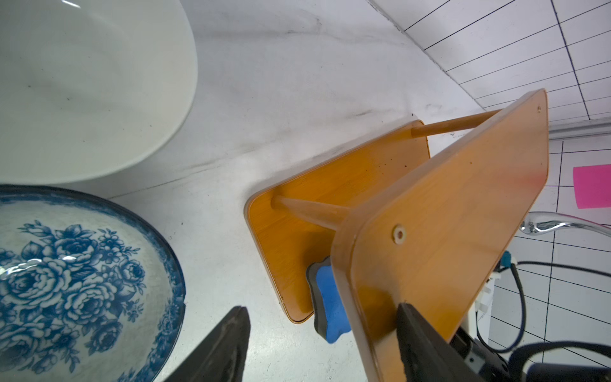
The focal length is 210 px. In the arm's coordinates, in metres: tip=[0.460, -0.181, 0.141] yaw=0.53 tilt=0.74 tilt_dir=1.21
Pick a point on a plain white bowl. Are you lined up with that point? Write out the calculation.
Plain white bowl: pixel (82, 82)
Going straight down, the gripper lands at: (237, 248)
Offset right in the image ≈ -0.094 m
Offset up in the image ≈ 0.114 m
Image right, in the arm's axes = (cos(yaw), sin(yaw)) = (cos(0.53), sin(0.53)) = (0.863, 0.506)
Image up, in the arm's axes = (-sin(yaw), cos(yaw)) = (-0.506, 0.863)
Move = offset right × image right + offset up × image up = -0.094 × (0.863, 0.506) + 0.114 × (-0.506, 0.863) = (-0.139, 0.051) m
Goal = tip + move = (0.460, -0.181) + (-0.139, 0.051) = (0.321, -0.130) m
Length of the move = √((-0.139)² + 0.051²) = 0.148 m
Lined up (within 0.02 m)? 0.148 ≥ 0.02, so no
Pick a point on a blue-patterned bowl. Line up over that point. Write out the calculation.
Blue-patterned bowl: pixel (66, 281)
Going straight down, the gripper lands at: (237, 248)
Offset right in the image ≈ -0.104 m
Offset up in the image ≈ -0.001 m
Image right, in the arm's axes = (cos(yaw), sin(yaw)) = (cos(0.53), sin(0.53)) = (0.863, 0.506)
Image up, in the arm's axes = (-sin(yaw), cos(yaw)) = (-0.506, 0.863)
Move = offset right × image right + offset up × image up = -0.104 × (0.863, 0.506) + (-0.001) × (-0.506, 0.863) = (-0.089, -0.053) m
Goal = tip + move = (0.460, -0.181) + (-0.089, -0.053) = (0.371, -0.234) m
Length of the move = √((-0.089)² + (-0.053)²) = 0.104 m
Lined up to begin with (within 0.02 m)? 0.104 ≥ 0.02, so no
